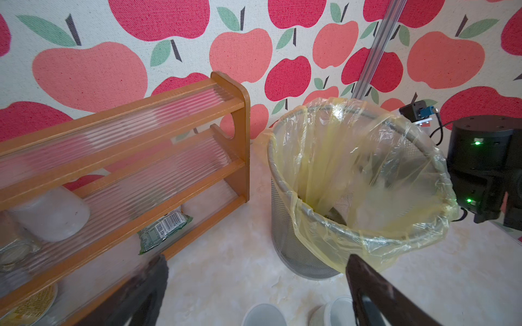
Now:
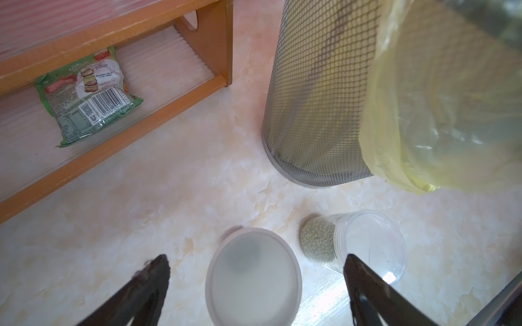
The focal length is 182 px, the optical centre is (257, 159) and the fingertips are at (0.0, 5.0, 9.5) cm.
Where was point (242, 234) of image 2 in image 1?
[254, 307]
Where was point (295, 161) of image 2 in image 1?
[297, 258]
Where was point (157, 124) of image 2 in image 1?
[200, 233]
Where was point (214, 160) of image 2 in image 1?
[237, 260]
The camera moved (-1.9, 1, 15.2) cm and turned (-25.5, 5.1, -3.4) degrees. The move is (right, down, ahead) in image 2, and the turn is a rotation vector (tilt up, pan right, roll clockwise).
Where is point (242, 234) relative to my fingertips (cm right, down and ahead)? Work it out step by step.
Same point in image 1: (254, 307)
Lens distortion: small, but non-square pixels can throw off triangulation
Estimated depth ≈ 13.9 cm
Right of the camera ≈ -1.2 cm
Down from the camera ≈ 5.3 cm
Offset = (right, down, depth) − fingertips = (-1.2, 5.3, 13.9) − (0.0, 5.0, 9.5) = (-1.2, 0.3, 4.4) cm
Between the fingers? no
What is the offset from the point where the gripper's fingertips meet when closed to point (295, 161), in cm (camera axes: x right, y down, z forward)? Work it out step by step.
Same point in image 1: (297, 258)
Lens distortion: small
Corrected for the turn = (297, 258) rotated by (25.5, -5.1, 3.4) degrees = (273, 169)
Parallax in x = 273 − 295 = -22 px
Pixels from centre = 273 − 257 = 16 px
Depth = (focal length × move right − pixels from centre × move ahead) ÷ parallax = (182 × (-1.9) − 16 × 15.2) ÷ (-22) = (-345.8 − 243.2) ÷ (-22) = -589 ÷ (-22) = 26.8 cm
Right of the camera = (x − centre x) × depth ÷ focal length = (295 − 257) × 26.8 ÷ 182 = 5.6 cm
Down from the camera = (y − centre y) × depth ÷ focal length = (161 − 159) × 26.8 ÷ 182 = 0.3 cm
Offset = (right, down, depth) − fingertips = (5.6, 0.3, 26.8) − (0.0, 5.0, 9.5) = (5.6, -4.7, 17.3) cm
Between the fingers? no
